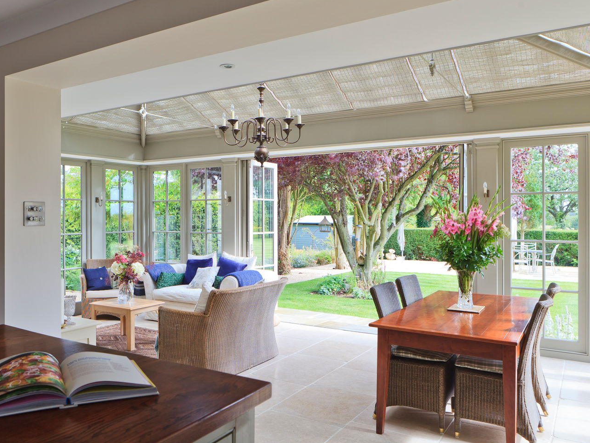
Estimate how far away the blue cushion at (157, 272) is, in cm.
649.2
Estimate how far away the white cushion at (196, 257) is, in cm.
656.6
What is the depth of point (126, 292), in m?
5.156
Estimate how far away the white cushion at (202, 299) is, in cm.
393.9
